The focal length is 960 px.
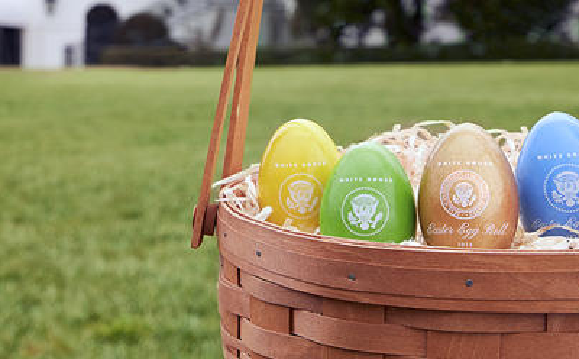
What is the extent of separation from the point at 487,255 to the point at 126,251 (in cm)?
266

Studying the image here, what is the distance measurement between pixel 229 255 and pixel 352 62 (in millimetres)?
15987

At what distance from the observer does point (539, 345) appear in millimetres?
881

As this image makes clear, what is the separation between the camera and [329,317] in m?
0.93

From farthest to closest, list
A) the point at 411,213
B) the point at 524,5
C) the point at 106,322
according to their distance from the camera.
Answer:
the point at 524,5 → the point at 106,322 → the point at 411,213

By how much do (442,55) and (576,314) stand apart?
16214 mm

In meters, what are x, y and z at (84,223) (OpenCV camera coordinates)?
(-0.81, 0.17, 3.80)

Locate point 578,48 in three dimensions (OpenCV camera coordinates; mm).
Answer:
(4863, -2210, 16092)

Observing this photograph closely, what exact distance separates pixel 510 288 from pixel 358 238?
228 mm

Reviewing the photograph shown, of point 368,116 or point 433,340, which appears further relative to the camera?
point 368,116

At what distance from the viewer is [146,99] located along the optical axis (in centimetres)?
908

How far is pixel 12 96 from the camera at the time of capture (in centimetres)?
966

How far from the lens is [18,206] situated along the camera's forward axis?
4100 mm

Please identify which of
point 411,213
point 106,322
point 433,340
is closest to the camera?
point 433,340

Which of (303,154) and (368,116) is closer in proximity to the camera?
(303,154)

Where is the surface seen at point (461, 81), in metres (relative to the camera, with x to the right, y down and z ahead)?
(1.80, -1.03, 10.04)

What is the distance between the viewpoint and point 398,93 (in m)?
8.69

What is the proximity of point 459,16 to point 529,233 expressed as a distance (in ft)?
55.6

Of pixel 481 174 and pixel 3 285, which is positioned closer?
pixel 481 174

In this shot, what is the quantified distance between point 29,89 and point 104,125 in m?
4.03

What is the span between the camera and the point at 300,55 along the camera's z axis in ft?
56.6

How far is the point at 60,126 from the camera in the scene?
6.94 meters

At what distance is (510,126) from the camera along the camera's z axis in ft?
19.4
